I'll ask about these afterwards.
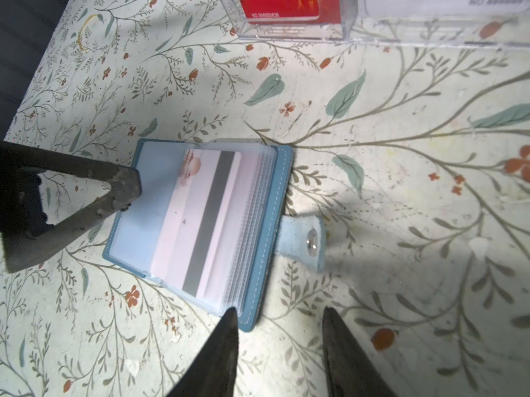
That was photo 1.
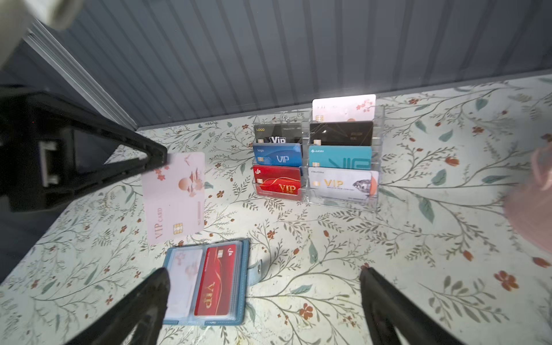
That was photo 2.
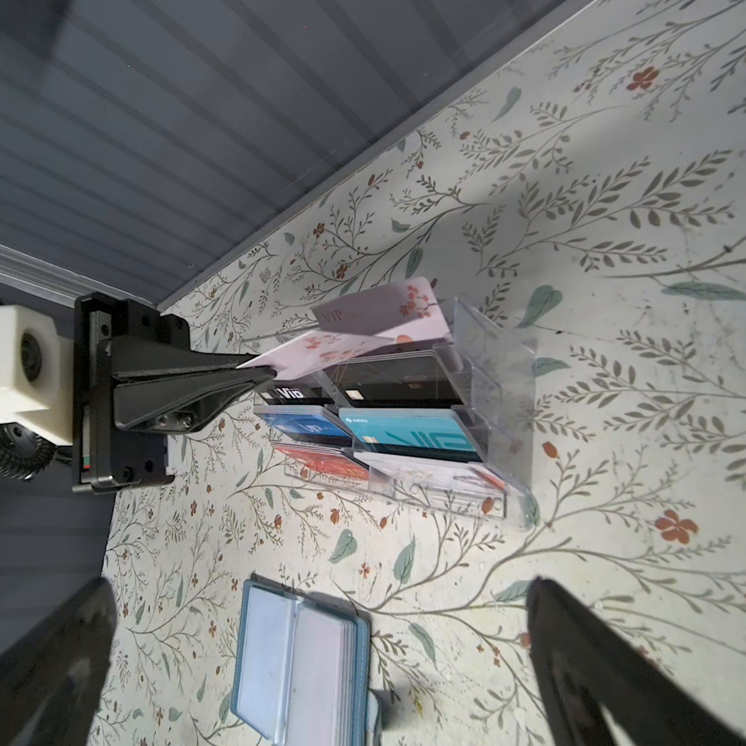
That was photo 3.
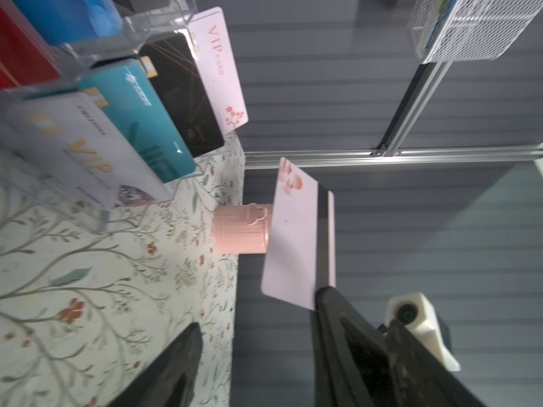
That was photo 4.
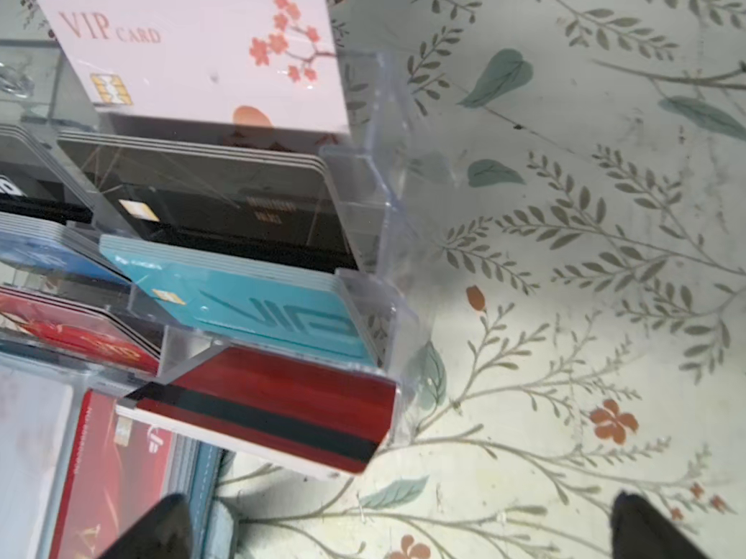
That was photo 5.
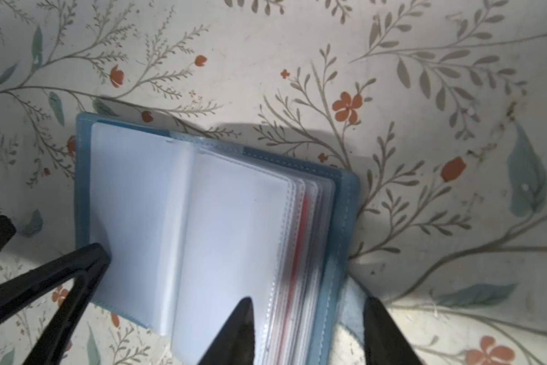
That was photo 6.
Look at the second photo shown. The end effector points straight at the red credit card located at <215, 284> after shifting 0.071 metres to the left and 0.177 metres down.
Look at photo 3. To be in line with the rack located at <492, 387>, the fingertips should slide 0.092 metres to the right.
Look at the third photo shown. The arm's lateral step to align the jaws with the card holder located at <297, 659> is 0.019 metres to the left.
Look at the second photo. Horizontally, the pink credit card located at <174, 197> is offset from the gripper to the left.
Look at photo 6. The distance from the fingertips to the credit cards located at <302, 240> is 0.027 metres.
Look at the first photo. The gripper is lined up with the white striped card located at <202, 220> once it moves 0.050 metres to the left and 0.008 metres up.
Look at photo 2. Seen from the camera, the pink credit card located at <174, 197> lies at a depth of 0.182 metres.
